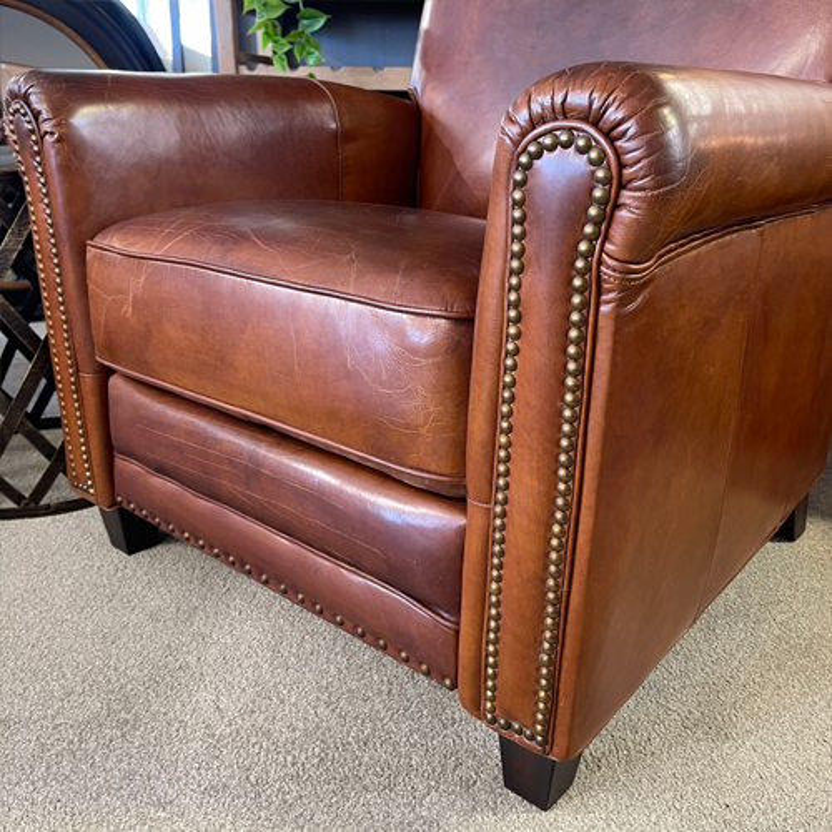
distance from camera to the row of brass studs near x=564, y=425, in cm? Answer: 99
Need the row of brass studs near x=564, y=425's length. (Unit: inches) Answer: 19
